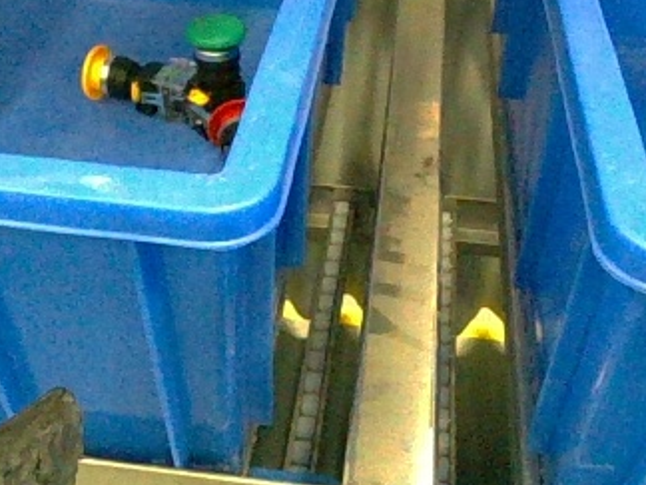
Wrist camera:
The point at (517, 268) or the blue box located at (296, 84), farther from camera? The point at (517, 268)
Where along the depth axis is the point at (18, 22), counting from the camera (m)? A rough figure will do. Approximately 0.66 meters
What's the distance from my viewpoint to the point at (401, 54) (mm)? Approximately 521 millimeters
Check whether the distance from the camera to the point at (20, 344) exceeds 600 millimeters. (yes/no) No
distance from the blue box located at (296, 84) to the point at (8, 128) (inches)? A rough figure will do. Approximately 13 inches
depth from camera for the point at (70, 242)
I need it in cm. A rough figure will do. Approximately 25 centimeters
